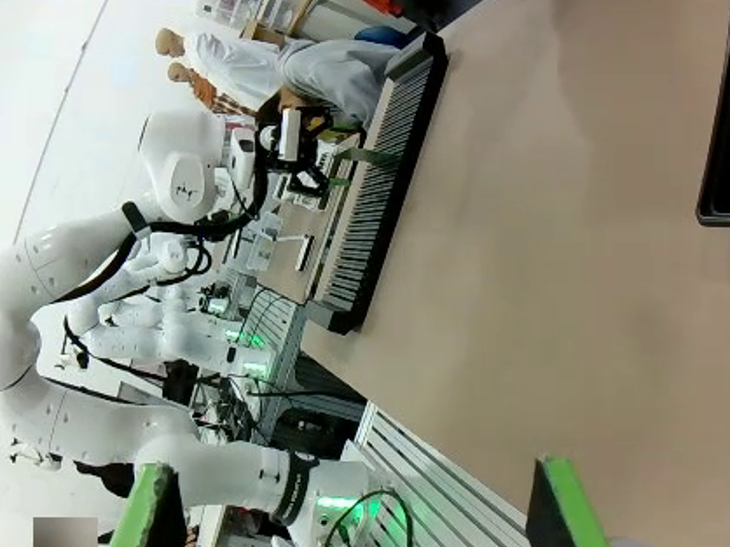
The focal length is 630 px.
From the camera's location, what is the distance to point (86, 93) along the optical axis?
445.7 centimetres

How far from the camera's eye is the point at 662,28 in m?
0.451

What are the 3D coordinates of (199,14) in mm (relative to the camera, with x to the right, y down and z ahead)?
(-1297, -2079, 4602)

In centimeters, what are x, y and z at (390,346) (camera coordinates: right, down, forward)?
(3.2, 9.3, 78.9)

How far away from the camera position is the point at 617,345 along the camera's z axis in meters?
0.405

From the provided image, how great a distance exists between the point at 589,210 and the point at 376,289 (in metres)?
0.460

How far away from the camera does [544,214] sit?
1.807 feet

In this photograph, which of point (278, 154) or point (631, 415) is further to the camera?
point (278, 154)

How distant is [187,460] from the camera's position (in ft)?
3.019

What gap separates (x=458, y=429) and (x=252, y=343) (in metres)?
2.109

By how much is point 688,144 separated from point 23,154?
16.398 feet

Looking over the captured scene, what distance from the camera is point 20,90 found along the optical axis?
14.103ft

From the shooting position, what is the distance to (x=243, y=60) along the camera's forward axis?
3288 millimetres

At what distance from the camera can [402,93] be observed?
1.027 metres

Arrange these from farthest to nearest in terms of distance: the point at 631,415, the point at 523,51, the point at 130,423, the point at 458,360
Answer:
1. the point at 130,423
2. the point at 523,51
3. the point at 458,360
4. the point at 631,415

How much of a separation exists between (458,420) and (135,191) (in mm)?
4550

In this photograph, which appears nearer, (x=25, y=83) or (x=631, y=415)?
(x=631, y=415)

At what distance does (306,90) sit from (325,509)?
1.870 m

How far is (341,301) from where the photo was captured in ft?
3.129

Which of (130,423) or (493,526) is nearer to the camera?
(493,526)

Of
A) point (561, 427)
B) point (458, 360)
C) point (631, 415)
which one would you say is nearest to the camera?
point (631, 415)

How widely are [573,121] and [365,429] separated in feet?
2.507

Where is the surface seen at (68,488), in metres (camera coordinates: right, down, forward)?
(-2.462, 1.783, 4.604)
